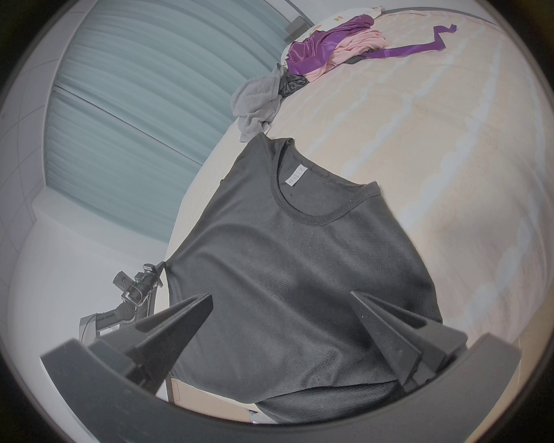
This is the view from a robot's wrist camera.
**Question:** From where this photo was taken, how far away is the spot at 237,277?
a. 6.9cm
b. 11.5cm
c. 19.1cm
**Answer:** c. 19.1cm

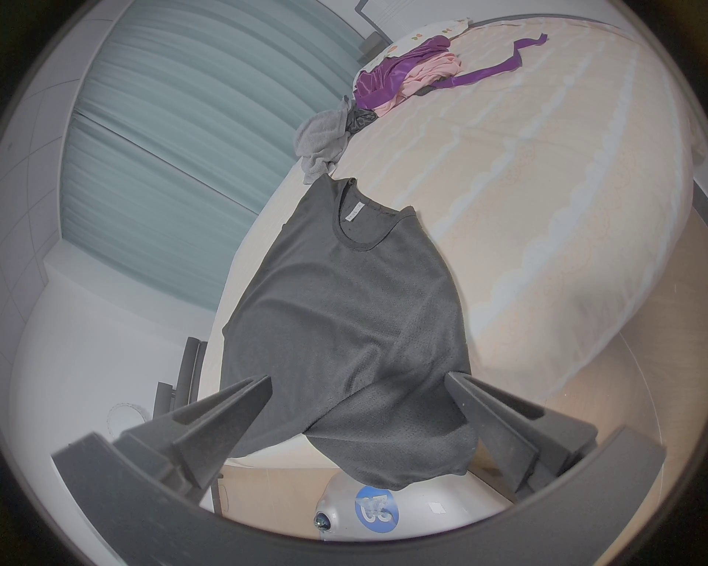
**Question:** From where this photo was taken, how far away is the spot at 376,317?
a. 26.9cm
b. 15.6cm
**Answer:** b. 15.6cm

